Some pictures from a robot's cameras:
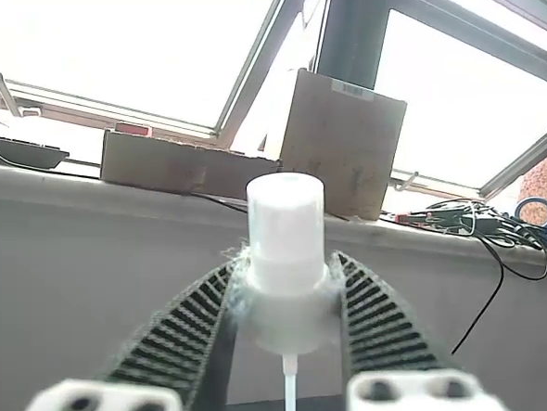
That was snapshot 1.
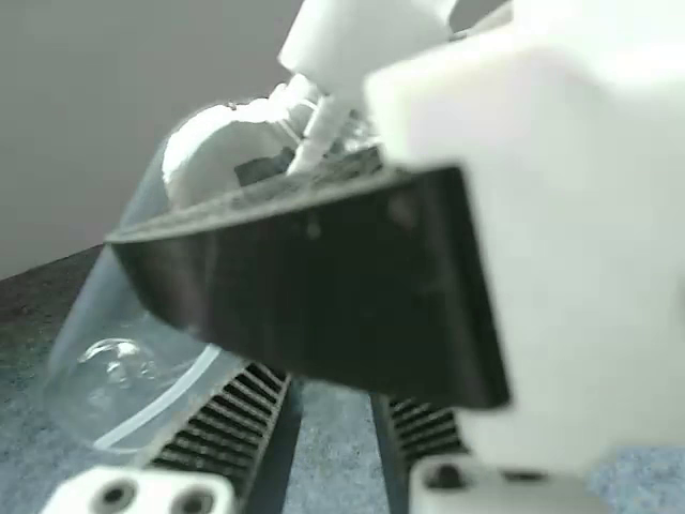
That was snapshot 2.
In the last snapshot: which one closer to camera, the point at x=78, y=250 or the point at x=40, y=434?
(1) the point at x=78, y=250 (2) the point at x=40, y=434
2
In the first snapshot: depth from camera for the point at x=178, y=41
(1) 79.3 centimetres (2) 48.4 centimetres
1
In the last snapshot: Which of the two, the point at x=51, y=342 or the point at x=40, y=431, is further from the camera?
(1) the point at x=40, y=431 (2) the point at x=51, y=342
2
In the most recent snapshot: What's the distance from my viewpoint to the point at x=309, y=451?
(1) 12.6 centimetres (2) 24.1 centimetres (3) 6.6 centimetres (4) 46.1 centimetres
2
